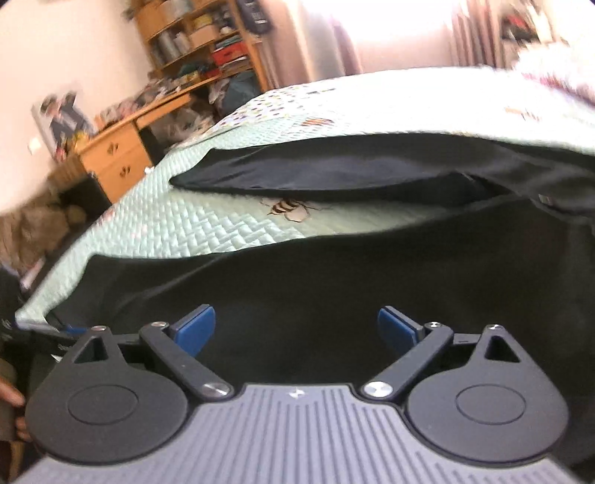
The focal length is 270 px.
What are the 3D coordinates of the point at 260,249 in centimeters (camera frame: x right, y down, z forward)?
(-4.2, 0.6, 30.2)

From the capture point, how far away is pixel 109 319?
0.31 m

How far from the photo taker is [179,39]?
175.0cm

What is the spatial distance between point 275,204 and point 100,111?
2.07 metres

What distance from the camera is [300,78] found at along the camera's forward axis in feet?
6.75

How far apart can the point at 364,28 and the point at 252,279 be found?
2.43m

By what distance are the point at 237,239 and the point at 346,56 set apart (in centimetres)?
225.3

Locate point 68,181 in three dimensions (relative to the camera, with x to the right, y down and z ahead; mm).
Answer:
(-1320, -360, 1147)

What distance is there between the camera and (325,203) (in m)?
0.37

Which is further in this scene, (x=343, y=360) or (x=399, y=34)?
(x=399, y=34)

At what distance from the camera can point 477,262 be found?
0.675 ft

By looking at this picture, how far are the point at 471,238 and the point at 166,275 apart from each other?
355 millimetres

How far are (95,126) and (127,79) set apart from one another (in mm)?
606

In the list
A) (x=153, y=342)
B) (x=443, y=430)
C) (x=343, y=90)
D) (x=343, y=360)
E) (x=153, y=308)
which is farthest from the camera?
(x=343, y=90)

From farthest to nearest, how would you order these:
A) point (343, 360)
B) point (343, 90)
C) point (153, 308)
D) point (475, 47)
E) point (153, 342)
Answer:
point (475, 47)
point (343, 90)
point (153, 308)
point (343, 360)
point (153, 342)

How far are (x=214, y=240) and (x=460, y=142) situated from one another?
423mm

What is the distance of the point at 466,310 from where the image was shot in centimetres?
18.8

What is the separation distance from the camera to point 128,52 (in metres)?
1.64

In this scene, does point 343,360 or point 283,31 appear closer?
point 343,360

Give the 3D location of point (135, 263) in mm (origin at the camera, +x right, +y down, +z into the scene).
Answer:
(-252, 30, 376)

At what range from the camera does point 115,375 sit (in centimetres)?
5.2

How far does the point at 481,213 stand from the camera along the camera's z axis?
218 millimetres
